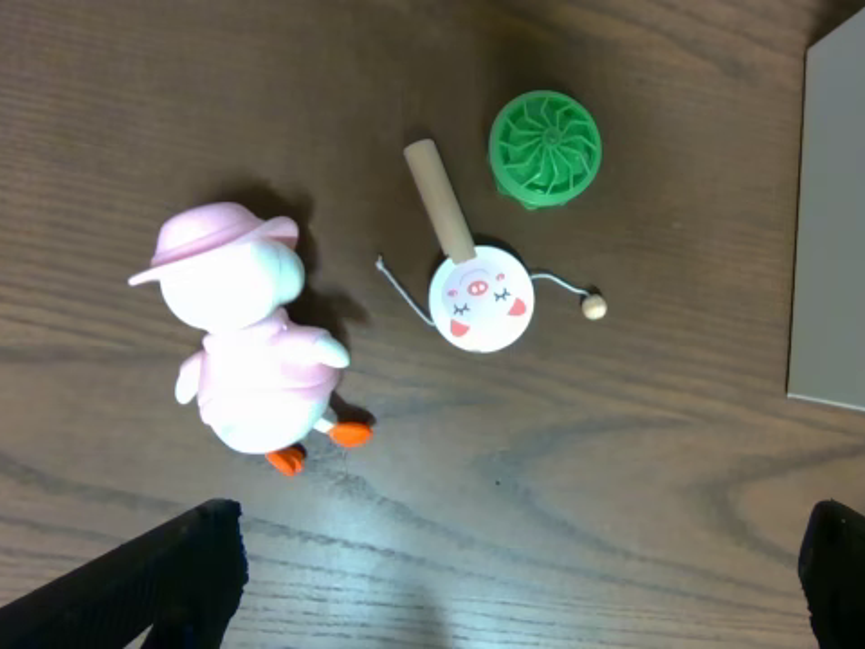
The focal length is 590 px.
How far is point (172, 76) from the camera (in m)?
0.266
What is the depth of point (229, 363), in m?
0.227
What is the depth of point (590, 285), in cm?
29.3
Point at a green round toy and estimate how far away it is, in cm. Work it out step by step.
Pixel: (543, 134)
Endpoints: (545, 91), (545, 206)
Span in the image = 206 - 91 = 115 px
Physical span: about 5.3 cm
Depth = focal length * physical span / span in the image = 590 * 5.3 / 115 = 27.2 cm
